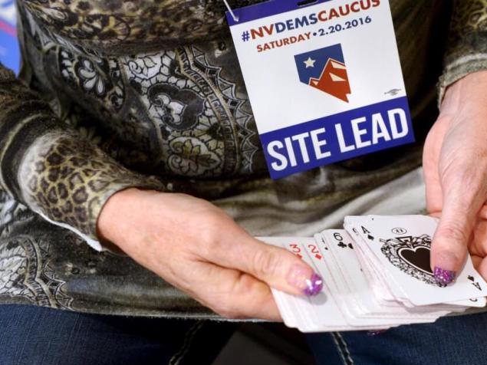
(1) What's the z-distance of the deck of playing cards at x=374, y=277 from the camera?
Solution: I'd say 708 mm.
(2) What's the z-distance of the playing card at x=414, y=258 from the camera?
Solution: I'd say 721 mm.
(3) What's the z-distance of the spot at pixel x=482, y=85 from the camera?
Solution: I'd say 794 mm.
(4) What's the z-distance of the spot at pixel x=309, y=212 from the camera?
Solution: I'd say 826 mm.
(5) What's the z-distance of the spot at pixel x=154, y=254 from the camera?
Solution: I'd say 714 mm.
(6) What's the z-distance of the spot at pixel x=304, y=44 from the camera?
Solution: I'd say 727 mm.
